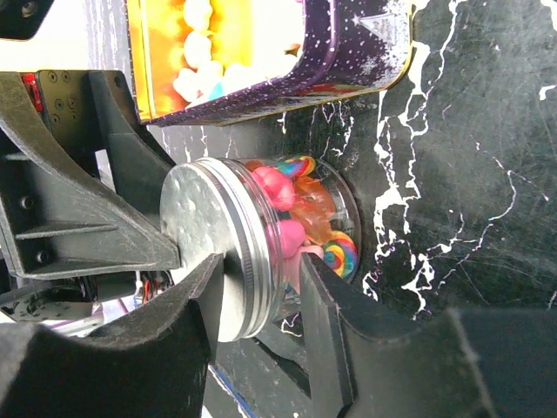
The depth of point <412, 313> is 16.2 cm.
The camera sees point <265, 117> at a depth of 22.7 cm.
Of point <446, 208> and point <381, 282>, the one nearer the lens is point <446, 208>.
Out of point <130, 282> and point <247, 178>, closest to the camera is point <247, 178>.
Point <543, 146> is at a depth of 11.8 cm.
